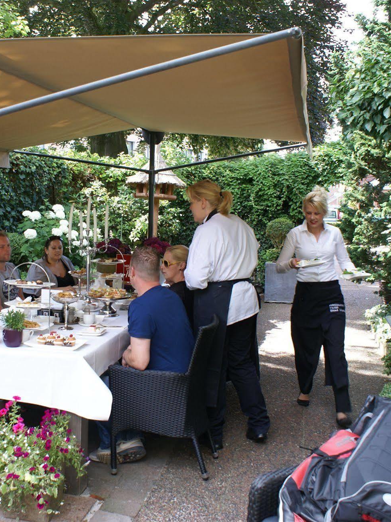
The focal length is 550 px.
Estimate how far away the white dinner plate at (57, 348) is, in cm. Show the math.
Edges: (22, 342), (84, 344)
True size ≈ 34.5 cm
Size in the image = sqrt((84 - 22)^2 + (344 - 342)^2) = 62 px
Distance from the camera = focal length * true size / size in the image = 550 * 34.5 / 62 = 306.0 cm
